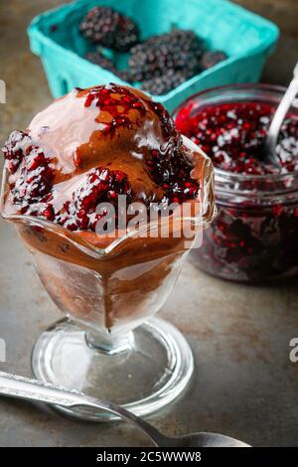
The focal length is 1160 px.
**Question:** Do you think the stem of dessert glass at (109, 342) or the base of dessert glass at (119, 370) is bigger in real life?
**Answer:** base of dessert glass

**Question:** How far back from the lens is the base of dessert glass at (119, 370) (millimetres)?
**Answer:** 440

